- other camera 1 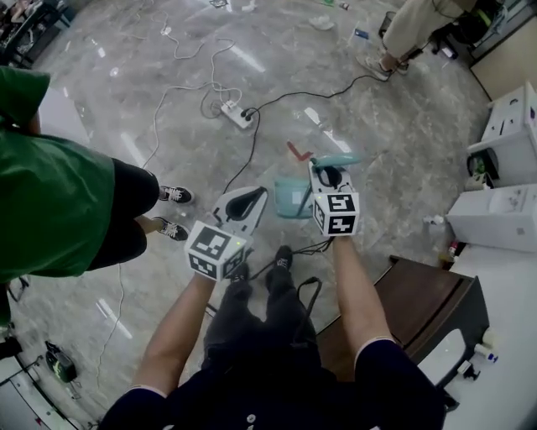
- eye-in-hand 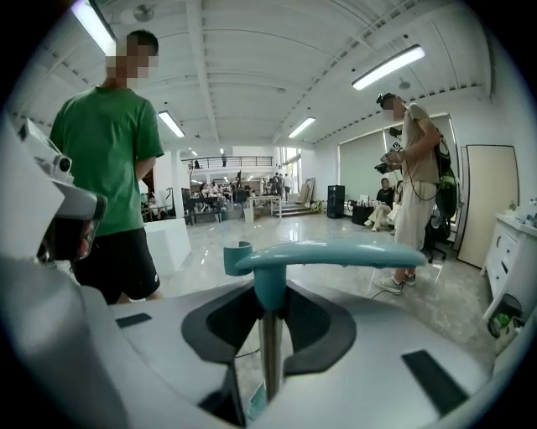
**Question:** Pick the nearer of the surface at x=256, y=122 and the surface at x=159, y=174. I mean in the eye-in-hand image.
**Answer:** The surface at x=256, y=122, I think.

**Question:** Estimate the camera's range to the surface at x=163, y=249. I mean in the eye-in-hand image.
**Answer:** Roughly 1.22 m from the viewpoint.

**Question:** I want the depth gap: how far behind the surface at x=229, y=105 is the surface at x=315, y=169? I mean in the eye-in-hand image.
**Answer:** Roughly 2.98 m.

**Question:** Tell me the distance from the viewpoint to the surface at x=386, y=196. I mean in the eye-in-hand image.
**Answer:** The depth is 2.40 m.

